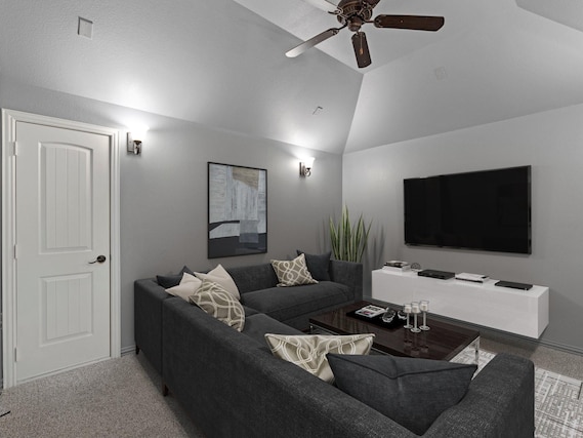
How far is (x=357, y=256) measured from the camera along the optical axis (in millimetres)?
4701

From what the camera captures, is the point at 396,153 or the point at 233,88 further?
the point at 396,153

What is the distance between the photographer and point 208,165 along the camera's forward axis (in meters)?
3.68

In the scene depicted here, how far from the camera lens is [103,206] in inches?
118

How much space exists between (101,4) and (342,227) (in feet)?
12.1

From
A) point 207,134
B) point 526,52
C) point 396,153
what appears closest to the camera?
point 526,52

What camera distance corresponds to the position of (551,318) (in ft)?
10.0

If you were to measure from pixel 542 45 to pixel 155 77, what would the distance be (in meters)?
3.45

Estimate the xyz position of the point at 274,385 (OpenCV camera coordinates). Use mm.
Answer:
(-64, 625, 1172)

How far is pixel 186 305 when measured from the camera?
2166 mm

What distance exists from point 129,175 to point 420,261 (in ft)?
12.0

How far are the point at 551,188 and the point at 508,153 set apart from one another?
57 centimetres

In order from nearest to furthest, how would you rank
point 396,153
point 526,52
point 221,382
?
point 221,382, point 526,52, point 396,153

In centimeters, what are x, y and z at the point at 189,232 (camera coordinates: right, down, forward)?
(-115, 15, 356)

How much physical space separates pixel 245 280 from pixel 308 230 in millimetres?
1435

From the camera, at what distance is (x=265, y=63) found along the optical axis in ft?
10.5

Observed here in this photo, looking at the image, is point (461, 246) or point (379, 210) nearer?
point (461, 246)

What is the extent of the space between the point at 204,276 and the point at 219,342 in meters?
1.60

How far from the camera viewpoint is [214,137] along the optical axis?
12.3ft

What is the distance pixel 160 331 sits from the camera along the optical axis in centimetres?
241

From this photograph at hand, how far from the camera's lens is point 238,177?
3921mm

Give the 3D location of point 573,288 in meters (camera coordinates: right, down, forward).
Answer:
(2.78, 0.69, 2.94)

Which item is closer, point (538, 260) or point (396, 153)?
point (538, 260)
